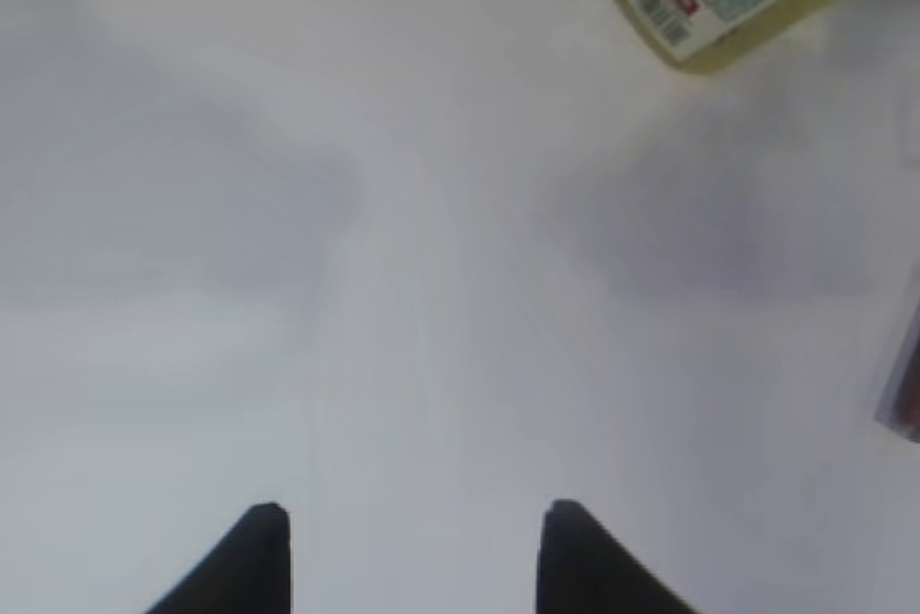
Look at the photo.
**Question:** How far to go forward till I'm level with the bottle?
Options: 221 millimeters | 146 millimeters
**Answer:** 146 millimeters

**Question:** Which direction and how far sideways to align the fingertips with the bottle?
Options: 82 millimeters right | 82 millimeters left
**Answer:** 82 millimeters right

